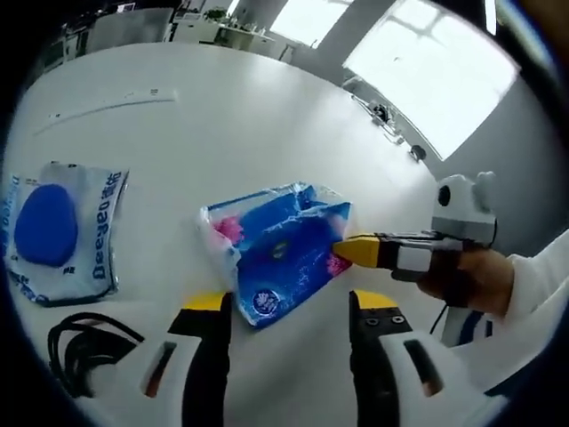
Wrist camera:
Which one's further back, pixel (182, 302) or pixel (418, 307)?
Answer: pixel (418, 307)
What's the camera depth reading for pixel (342, 286)?
Answer: 17.7 centimeters
Between pixel (282, 89) and pixel (287, 269), what's closest to the camera?
Answer: pixel (287, 269)
From where the camera is, is pixel (282, 359) the more distant one compared to pixel (156, 100)? Write 1 for yes and 0 for no.
Answer: 0
Distance from pixel (182, 302) to pixel (342, 286)?
Answer: 14.9 centimeters
How far would I have to move to get from pixel (282, 89) to pixel (287, 269) in a straight line?
Answer: 46.9 centimeters
Estimate the true distance between pixel (418, 307) and pixel (282, 359).
Answer: 24.0 centimeters
